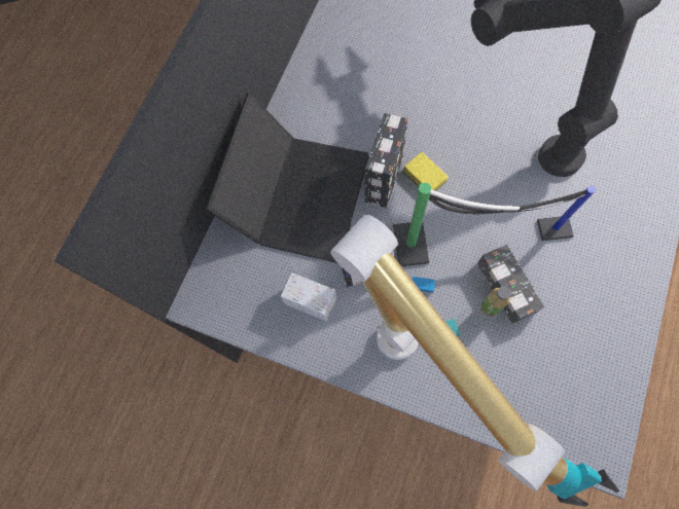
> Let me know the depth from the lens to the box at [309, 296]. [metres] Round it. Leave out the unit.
1.3
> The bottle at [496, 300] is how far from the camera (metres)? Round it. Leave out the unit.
1.2
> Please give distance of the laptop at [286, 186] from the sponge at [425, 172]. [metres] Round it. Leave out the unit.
0.4
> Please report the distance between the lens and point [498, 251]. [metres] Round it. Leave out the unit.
1.3
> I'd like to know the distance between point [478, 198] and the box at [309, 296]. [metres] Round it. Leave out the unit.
0.5
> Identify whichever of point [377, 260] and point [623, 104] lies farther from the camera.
point [623, 104]
